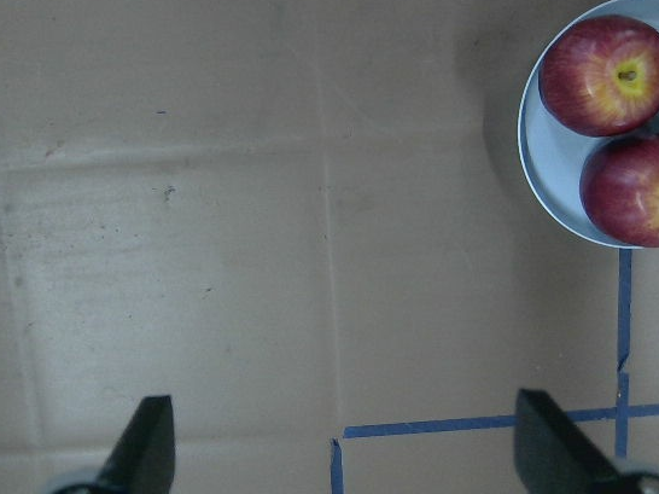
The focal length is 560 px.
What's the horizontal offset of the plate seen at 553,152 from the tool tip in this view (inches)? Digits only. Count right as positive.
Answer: 7.0
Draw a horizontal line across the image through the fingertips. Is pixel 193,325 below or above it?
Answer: above
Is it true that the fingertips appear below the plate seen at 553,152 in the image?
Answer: yes
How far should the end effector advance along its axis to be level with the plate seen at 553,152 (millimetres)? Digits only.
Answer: 269
